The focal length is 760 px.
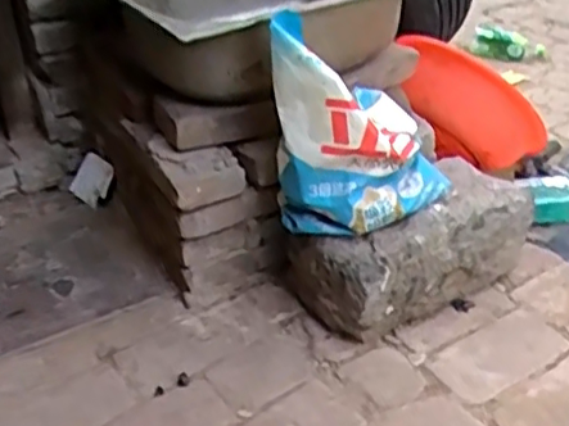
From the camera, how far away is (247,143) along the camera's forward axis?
116.4cm

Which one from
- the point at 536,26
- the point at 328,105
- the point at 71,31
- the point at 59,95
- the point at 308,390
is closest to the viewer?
the point at 328,105

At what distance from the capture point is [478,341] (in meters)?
1.183

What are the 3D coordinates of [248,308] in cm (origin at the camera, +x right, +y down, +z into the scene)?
(-5.9, 15.7, 124.6)

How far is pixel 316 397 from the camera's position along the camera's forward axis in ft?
3.609

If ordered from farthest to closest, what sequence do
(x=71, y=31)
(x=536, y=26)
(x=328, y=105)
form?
(x=536, y=26)
(x=71, y=31)
(x=328, y=105)

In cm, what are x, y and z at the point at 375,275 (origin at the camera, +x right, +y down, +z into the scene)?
(13.0, 8.9, 107.5)

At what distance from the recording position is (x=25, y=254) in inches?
53.71

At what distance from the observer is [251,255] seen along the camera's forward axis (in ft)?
4.150

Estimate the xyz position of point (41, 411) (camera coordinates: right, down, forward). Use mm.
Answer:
(-350, 286, 1105)

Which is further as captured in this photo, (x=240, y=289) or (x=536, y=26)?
(x=536, y=26)

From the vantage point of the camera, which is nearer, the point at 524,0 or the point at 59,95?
the point at 59,95

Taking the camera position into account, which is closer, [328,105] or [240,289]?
[328,105]

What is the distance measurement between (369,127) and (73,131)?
687 mm

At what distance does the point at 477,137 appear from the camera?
1.352 m

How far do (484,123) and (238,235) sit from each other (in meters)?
0.496

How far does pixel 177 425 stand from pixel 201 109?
452mm

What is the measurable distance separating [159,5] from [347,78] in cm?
33.0

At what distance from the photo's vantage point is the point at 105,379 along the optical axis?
3.763 ft

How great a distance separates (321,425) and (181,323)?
0.962 feet

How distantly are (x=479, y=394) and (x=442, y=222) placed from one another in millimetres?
260

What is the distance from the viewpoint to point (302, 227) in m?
1.119

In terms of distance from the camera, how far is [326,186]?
106.4 cm
